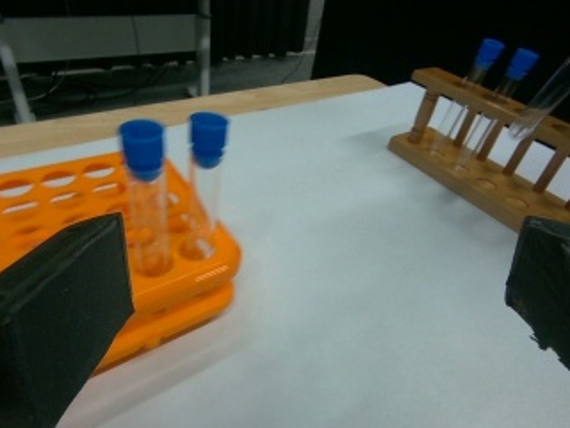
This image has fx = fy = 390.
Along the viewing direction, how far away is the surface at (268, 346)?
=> ~0.212 metres
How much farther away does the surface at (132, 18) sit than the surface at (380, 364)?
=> ~1.287 metres
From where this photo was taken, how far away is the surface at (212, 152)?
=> ~0.158 metres
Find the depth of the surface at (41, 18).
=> ~1.327 metres
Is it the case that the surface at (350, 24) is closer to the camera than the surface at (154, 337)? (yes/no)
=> No
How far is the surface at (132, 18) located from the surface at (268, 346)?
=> ~1.647 metres
